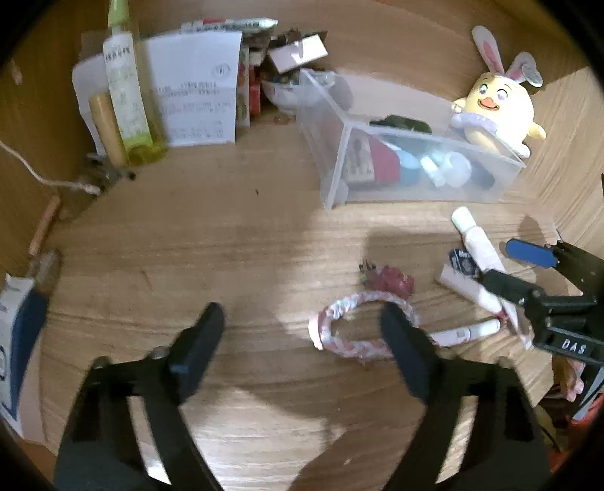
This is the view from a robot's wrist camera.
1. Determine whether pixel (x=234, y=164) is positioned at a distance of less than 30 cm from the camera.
Yes
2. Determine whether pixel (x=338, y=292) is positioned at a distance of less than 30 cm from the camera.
Yes
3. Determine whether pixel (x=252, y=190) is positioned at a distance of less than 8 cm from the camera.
No
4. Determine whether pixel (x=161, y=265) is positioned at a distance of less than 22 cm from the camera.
Yes
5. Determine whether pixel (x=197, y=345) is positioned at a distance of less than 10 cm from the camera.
Yes
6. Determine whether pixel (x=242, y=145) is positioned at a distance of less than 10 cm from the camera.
No
